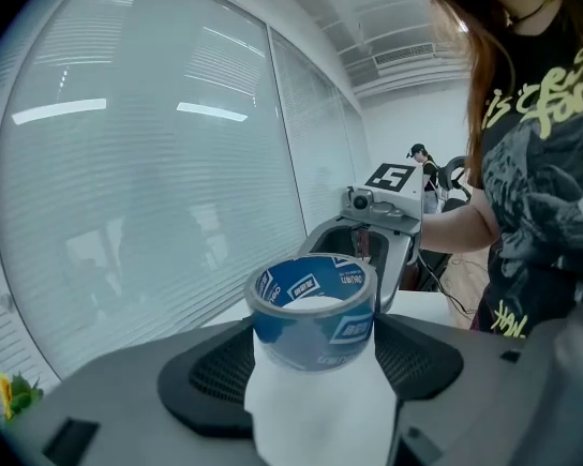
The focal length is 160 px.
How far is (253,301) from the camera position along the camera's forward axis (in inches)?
3.45

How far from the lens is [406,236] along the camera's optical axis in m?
0.144

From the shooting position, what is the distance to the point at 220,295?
495 millimetres

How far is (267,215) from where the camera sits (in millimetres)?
665

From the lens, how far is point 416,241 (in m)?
0.159

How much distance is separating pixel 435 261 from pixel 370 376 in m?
0.557

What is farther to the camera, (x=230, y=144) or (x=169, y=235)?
(x=230, y=144)

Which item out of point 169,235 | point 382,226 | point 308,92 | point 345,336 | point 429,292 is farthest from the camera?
point 308,92

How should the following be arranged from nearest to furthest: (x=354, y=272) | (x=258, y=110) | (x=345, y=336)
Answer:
1. (x=345, y=336)
2. (x=354, y=272)
3. (x=258, y=110)

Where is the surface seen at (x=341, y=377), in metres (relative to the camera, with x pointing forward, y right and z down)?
(0.204, 0.076, 0.241)

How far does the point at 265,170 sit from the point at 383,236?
605 mm

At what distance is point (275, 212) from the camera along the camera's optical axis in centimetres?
70.1

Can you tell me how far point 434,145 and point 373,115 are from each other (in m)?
1.142

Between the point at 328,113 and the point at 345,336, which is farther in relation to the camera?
the point at 328,113

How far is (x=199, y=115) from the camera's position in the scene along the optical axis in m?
0.435

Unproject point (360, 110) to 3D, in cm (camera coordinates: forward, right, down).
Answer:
(215.8, 110.0, -206.4)

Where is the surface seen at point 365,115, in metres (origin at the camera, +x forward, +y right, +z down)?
(2.222, 1.225, -2.049)

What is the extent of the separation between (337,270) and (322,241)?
0.077 metres

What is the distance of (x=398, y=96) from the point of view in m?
1.892

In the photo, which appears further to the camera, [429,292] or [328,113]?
[328,113]

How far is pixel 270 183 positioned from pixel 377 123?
105.14 inches

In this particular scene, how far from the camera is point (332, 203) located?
1.142 metres

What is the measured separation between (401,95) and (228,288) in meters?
3.512
